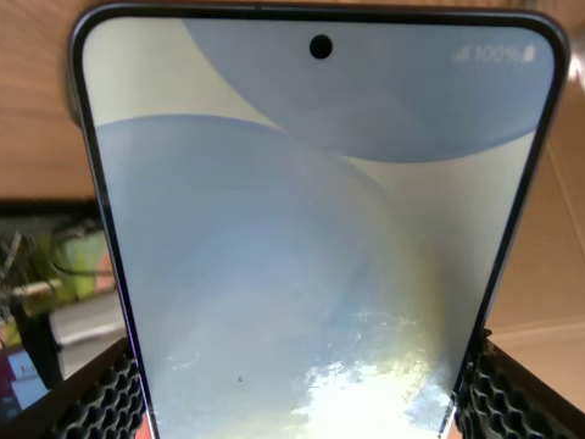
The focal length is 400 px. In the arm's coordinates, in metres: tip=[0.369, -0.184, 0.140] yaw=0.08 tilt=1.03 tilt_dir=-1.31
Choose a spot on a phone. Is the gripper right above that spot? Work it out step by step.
Phone: pixel (315, 135)
Going straight down, the gripper lands at: (286, 360)
Error right in the image ≈ 0.017 m
Error up in the image ≈ 0.036 m
Image right, in the arm's axes = (cos(yaw), sin(yaw)) = (cos(0.08), sin(0.08)) = (0.997, 0.080)
Image up, in the arm's axes = (-sin(yaw), cos(yaw)) = (-0.080, 0.997)
Move = error right * image right + error up * image up = 0.017 * (0.997, 0.080) + 0.036 * (-0.080, 0.997) = (0.014, 0.037) m
Target = tip + move = (0.369, -0.184) + (0.014, 0.037) = (0.383, -0.147) m
Distance to move = sqrt(0.014^2 + 0.037^2) = 0.040 m
Lined up (within 0.02 m)? 0.040 >= 0.02, so no
